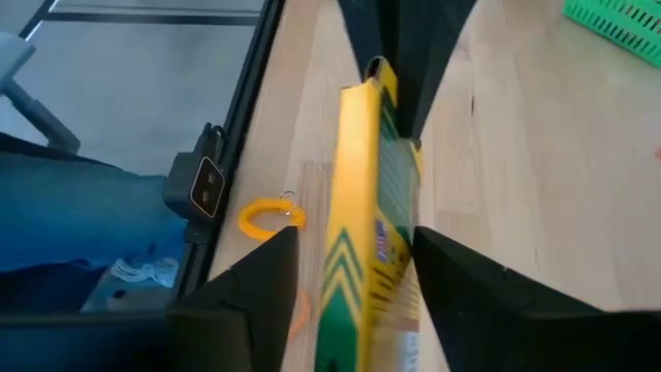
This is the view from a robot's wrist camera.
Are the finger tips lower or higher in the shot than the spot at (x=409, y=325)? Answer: Higher
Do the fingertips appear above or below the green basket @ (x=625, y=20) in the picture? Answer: Below
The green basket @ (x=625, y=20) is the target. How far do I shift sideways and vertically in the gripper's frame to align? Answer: Right by 30.4 centimetres / up by 9.4 centimetres
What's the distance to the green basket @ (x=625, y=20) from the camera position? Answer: 35.5 centimetres
